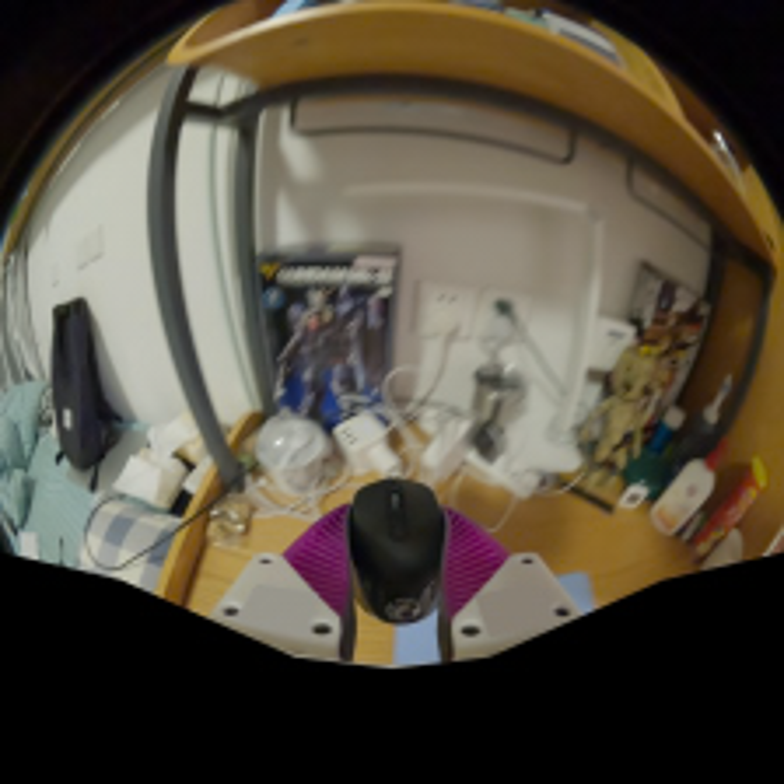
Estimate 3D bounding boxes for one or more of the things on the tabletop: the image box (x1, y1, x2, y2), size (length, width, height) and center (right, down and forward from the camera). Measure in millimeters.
clear plastic container: [256, 410, 329, 497]; [98, 67, 104]; [-138, 98, 409] mm
white power adapter: [420, 420, 472, 486]; [80, 35, 100]; [74, 94, 432] mm
white power adapter: [332, 413, 402, 476]; [99, 67, 62]; [-39, 96, 452] mm

